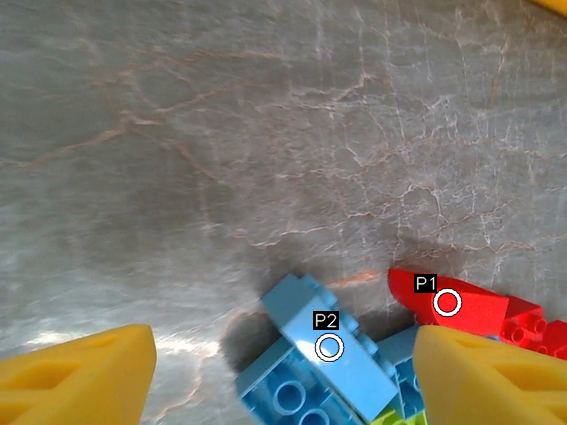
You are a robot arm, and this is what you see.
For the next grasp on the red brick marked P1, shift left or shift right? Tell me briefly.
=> The answer is right.
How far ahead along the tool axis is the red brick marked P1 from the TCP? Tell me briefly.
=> Approximately 2.1 inches.
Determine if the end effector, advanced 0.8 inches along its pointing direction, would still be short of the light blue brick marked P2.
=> Yes.
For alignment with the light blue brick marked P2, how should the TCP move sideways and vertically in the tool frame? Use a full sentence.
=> The offset is 0.7 inches to the right and 1.4 inches down.
